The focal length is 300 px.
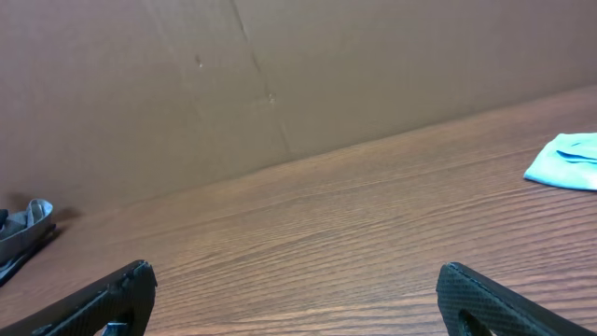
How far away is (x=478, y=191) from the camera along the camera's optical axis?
384mm

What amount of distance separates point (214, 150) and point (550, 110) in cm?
63.0

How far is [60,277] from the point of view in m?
0.525

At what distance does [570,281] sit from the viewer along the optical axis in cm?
25.1

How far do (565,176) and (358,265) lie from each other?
262 millimetres

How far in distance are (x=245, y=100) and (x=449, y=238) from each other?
1.438 feet

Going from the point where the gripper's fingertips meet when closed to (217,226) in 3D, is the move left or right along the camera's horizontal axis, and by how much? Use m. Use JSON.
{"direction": "left", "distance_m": 0.132}

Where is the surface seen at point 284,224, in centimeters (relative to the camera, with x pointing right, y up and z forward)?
(-1.6, -8.7, 45.5)

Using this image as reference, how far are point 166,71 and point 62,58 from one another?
19.9 centimetres

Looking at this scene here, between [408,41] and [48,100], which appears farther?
[48,100]

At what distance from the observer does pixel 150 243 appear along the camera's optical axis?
0.532 metres

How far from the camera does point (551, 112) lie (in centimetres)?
49.8

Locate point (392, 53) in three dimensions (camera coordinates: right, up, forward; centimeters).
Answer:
(17.8, 20.9, 55.7)

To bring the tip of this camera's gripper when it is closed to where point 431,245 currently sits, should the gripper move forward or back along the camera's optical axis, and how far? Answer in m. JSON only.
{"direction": "forward", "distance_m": 0.236}

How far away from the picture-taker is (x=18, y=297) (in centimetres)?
51.1

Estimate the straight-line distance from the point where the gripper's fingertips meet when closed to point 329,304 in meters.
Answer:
0.239

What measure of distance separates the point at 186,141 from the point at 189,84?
0.124 m

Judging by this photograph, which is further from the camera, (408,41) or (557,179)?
(408,41)

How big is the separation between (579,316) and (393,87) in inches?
17.58

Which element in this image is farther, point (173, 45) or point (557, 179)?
point (173, 45)

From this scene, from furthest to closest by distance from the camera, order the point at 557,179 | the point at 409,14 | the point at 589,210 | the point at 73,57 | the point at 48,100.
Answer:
the point at 48,100 → the point at 73,57 → the point at 409,14 → the point at 557,179 → the point at 589,210

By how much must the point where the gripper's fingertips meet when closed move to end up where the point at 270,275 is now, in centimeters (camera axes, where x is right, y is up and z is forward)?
(-3.1, -9.9, 27.5)

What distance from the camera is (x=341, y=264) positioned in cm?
34.9

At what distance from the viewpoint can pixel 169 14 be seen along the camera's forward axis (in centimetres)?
53.5

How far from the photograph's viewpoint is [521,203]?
1.129 ft

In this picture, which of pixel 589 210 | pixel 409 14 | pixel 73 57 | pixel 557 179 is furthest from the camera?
pixel 73 57

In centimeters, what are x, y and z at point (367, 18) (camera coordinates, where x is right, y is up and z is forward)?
(12.8, 26.2, 53.2)
